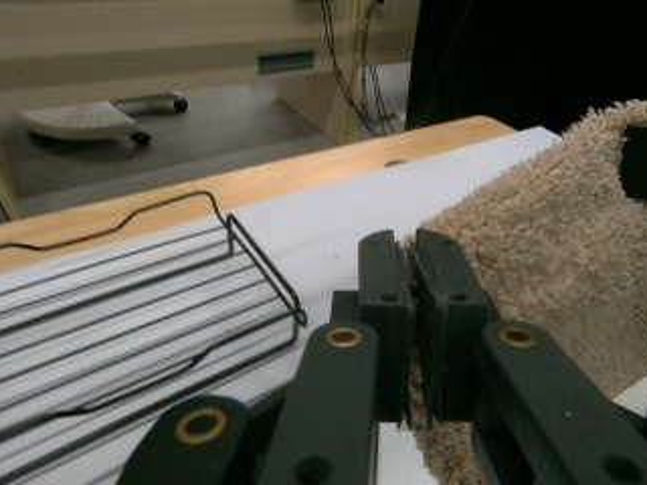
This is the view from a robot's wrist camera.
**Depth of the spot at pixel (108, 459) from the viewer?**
It's 247mm away.

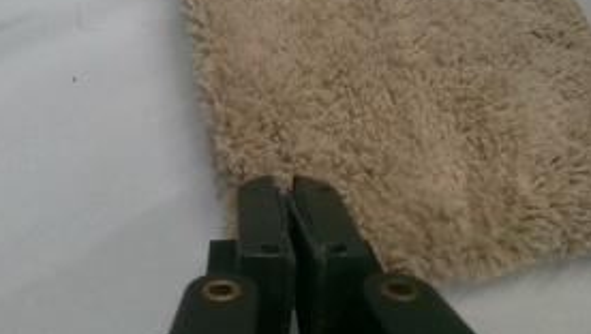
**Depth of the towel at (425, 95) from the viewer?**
It's 131mm away.

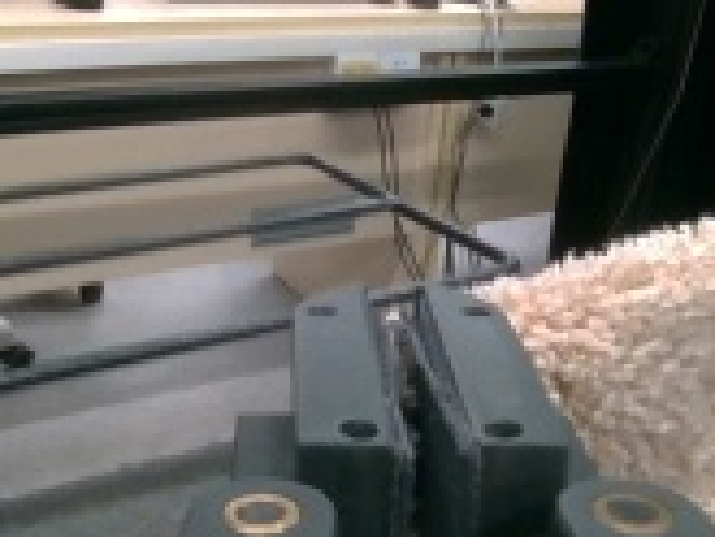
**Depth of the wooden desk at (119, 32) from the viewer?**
It's 1343mm away.

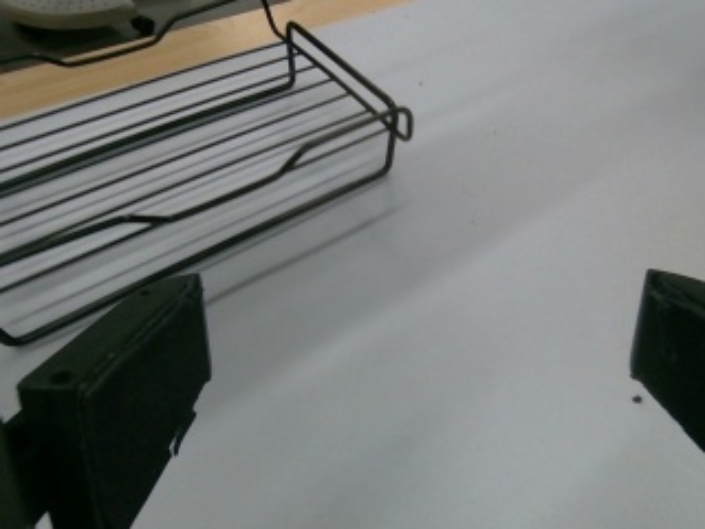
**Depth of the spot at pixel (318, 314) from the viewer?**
It's 217mm away.

